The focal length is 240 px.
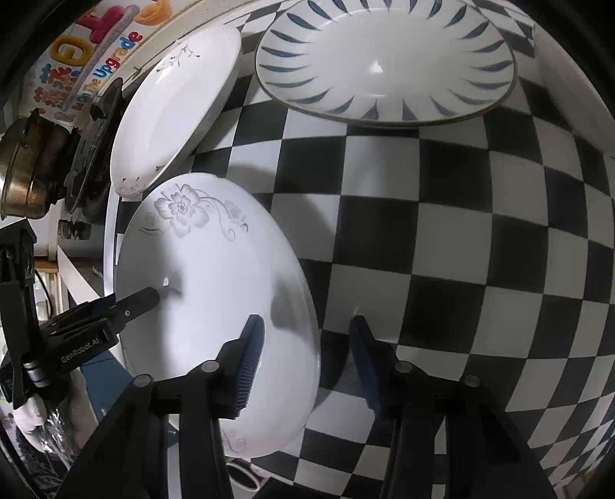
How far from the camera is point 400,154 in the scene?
0.115 m

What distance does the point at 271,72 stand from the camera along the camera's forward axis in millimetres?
124

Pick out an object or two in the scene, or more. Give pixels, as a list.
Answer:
- brass pot [26, 161]

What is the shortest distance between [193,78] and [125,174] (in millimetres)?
136

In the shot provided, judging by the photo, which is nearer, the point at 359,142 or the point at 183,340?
the point at 359,142

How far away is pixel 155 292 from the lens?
0.576ft

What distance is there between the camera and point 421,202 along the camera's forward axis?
112 millimetres

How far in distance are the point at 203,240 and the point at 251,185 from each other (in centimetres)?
5.1

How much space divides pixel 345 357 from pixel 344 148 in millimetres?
123

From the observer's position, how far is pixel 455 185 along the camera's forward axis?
10.5 cm

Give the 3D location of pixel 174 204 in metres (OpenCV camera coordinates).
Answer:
(-0.096, -0.041, 0.149)

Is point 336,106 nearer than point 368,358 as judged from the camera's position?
No

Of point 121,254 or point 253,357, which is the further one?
point 121,254

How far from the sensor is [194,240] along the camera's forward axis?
15.8 centimetres

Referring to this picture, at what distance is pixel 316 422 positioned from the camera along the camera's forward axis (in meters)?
0.133

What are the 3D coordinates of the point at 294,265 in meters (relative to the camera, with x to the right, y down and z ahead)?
(-0.006, 0.002, 0.107)

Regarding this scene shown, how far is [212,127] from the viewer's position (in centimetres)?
16.8

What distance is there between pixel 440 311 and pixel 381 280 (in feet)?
0.122
